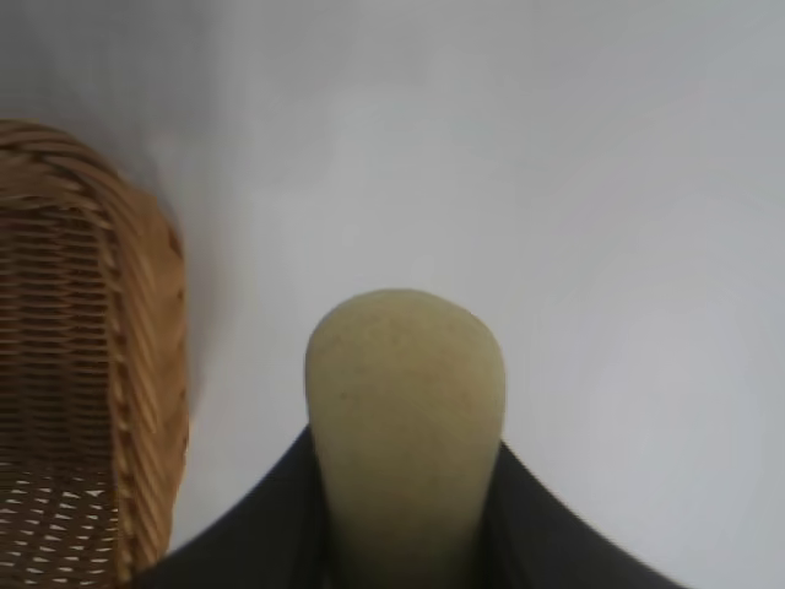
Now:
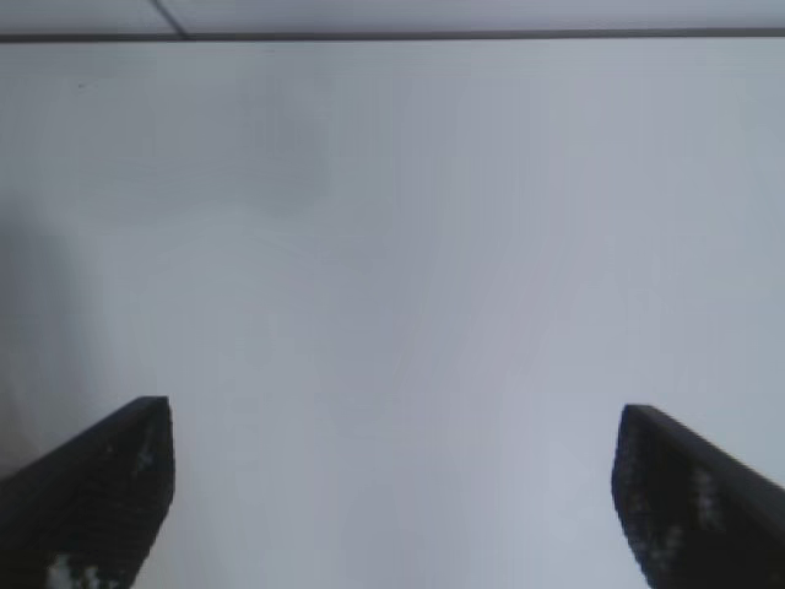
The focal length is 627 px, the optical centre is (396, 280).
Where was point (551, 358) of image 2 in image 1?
[708, 142]
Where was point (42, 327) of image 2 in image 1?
[129, 26]
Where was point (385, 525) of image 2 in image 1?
[479, 303]
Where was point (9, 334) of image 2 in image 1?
[94, 29]
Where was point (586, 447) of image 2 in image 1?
[727, 251]
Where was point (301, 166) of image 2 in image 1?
out of view
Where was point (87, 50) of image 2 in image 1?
out of view
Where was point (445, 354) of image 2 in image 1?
[581, 121]
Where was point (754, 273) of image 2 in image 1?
out of view
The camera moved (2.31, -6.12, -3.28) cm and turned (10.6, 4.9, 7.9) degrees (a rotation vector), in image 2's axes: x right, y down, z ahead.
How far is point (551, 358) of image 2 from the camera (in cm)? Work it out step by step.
Match in image 1: (708, 142)
Lens distortion: small
Corrected for the turn = (708, 142) rotated by (-10.6, -4.9, -7.9) degrees = (624, 228)
Parallax in y = 228 - 358 = -130 px
Pixels from centre = 228 - 280 = -52 px
Depth = (focal length * move down - pixels from centre * move ahead) / parallax = (627 * (-6.12) - (-52) * (-3.28)) / (-130) = (-3837.24 - 170.56) / (-130) = -4007.8 / (-130) = 30.8 cm
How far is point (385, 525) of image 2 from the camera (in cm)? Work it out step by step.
Match in image 1: (479, 303)
Lens distortion: small
Corrected for the turn = (479, 303) rotated by (-10.6, -4.9, -7.9) degrees = (437, 412)
Parallax in y = 412 - 525 = -113 px
Pixels from centre = 412 - 280 = 132 px
Depth = (focal length * move down - pixels from centre * move ahead) / parallax = (627 * (-6.12) - 132 * (-3.28)) / (-113) = (-3837.24 - (-432.96)) / (-113) = -3404.28 / (-113) = 30.1 cm
